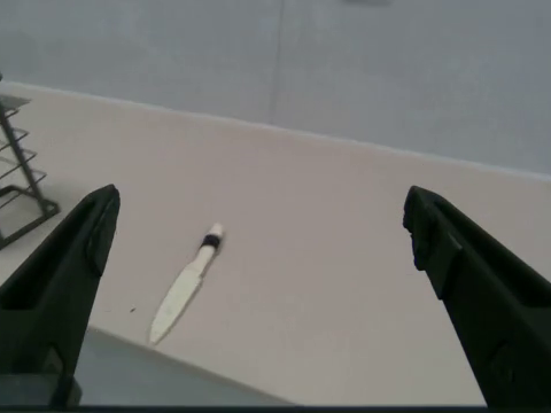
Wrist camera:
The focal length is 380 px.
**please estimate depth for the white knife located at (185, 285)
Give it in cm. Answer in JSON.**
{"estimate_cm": 42.1}

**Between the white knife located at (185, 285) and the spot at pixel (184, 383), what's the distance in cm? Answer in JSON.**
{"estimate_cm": 10.3}

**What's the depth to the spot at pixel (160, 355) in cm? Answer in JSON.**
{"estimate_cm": 36.1}

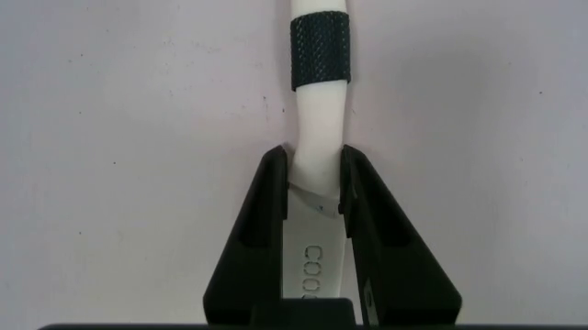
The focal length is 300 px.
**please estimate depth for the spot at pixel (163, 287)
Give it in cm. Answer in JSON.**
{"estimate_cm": 14.4}

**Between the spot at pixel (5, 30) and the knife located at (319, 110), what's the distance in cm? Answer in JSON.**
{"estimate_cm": 12.9}

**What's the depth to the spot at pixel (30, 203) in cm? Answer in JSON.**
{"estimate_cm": 13.4}

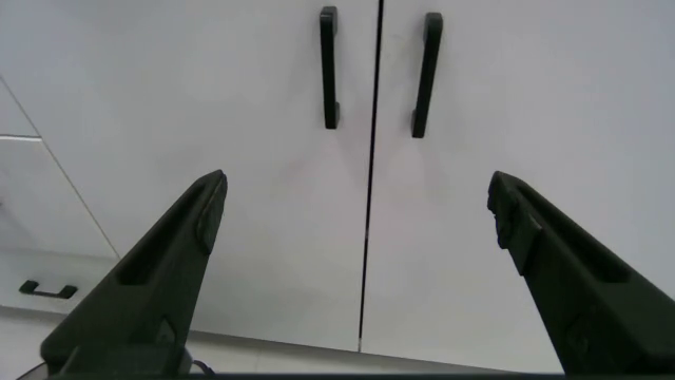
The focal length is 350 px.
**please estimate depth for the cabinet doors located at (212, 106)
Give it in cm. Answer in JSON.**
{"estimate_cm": 34.1}

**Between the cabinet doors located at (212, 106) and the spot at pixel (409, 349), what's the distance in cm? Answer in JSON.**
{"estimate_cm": 48.1}

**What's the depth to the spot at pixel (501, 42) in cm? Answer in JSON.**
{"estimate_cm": 26.9}

